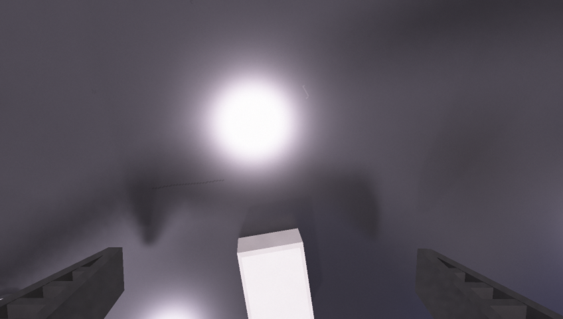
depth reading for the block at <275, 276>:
13.7 cm.
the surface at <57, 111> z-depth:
14.0 cm.
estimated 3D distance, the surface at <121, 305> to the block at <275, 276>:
6.0 cm.
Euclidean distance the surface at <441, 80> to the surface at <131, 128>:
10.9 cm.
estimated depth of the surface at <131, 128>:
14.3 cm.
